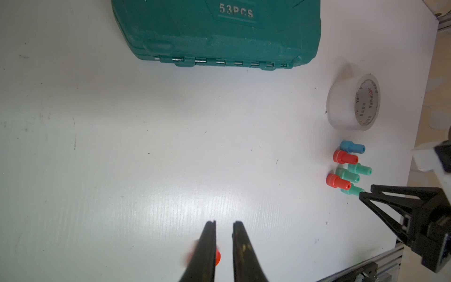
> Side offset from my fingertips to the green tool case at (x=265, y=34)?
Maybe 4.6 cm to the right.
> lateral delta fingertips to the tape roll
Close to 22.6 cm to the right.
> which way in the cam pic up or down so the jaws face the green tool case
The gripper should go up.
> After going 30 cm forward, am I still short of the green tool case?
no
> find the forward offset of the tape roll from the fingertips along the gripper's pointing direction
Approx. 21.2 cm.
